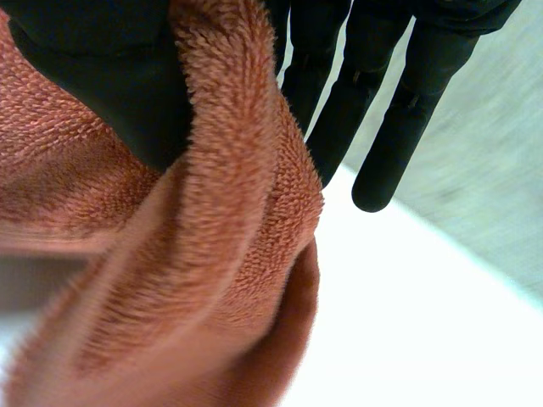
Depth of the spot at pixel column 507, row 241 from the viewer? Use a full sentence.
By my estimate, the spot at pixel column 507, row 241 is 56.4 centimetres from the camera.

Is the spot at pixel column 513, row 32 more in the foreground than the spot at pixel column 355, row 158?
Yes.

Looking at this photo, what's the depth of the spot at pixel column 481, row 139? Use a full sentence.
The depth of the spot at pixel column 481, row 139 is 56.0 centimetres.

